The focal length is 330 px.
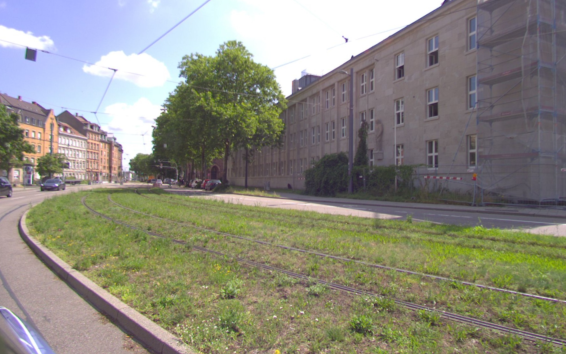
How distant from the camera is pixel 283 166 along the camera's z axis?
1882 inches

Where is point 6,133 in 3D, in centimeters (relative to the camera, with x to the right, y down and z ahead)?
(-3070, -470, 3759)

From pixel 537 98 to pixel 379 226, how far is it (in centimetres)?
1359

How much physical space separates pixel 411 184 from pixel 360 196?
11.6 feet

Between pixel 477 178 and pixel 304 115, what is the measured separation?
27.8 m

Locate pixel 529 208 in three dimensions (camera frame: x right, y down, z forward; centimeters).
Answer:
(1097, 138, 1452)

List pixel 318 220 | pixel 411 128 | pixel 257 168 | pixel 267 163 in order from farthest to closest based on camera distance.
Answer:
pixel 257 168 → pixel 267 163 → pixel 411 128 → pixel 318 220

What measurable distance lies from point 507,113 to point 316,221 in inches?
469

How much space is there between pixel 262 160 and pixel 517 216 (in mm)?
45823

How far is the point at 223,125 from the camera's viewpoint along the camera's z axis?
32.4 meters

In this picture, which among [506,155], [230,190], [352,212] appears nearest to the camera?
[352,212]

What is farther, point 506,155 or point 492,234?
point 506,155

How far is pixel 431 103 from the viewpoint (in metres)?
22.6

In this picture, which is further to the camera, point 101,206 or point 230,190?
point 230,190

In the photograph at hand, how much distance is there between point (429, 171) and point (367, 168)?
4.40m

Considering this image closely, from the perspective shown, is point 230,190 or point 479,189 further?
point 230,190

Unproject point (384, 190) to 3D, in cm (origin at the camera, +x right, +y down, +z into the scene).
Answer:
(649, 82, 2110)

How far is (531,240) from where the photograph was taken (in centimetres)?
770

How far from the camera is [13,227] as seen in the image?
10.1 m

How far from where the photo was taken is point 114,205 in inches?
677

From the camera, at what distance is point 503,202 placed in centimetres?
1572

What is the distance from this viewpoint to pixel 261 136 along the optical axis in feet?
119

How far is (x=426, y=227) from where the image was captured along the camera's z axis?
9.53m
